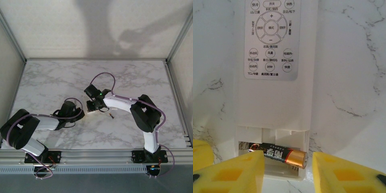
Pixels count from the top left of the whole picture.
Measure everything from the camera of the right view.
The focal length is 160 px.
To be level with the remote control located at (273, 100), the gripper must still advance 2.3 cm.
